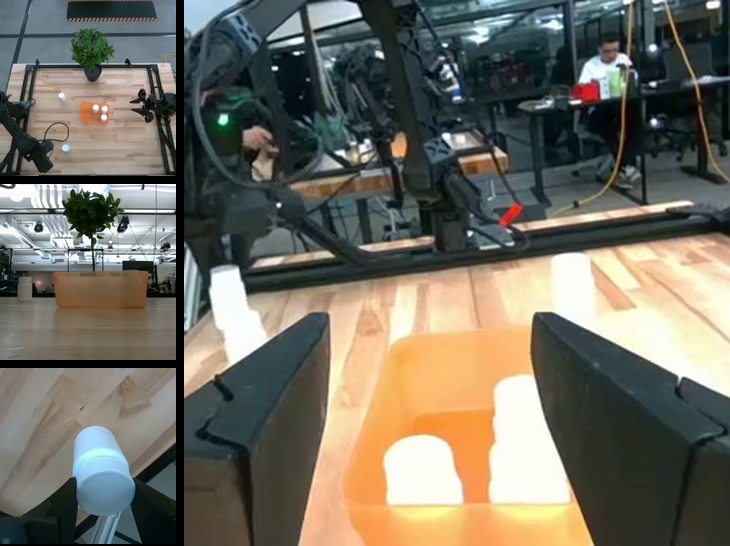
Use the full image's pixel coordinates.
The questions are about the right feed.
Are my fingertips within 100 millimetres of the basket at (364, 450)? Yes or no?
No
